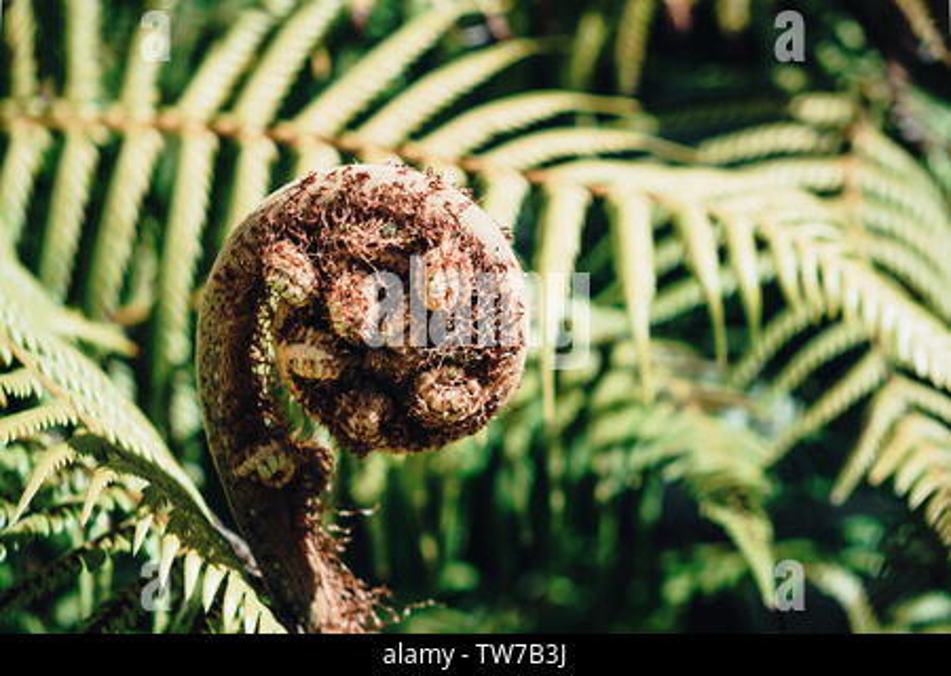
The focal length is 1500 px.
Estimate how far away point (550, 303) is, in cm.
43.0
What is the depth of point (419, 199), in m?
0.329
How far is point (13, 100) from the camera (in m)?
0.494
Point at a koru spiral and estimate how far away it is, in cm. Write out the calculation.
Pixel: (347, 355)
Edge pixels: (275, 605), (419, 174)
Size in pixels = √((419 - 275)² + (605 - 174)²) = 454 px
Physical size ≈ 10.0 cm
Distance = focal length × physical size / size in pixels = 1500 × 10.0 / 454 = 33.0 cm
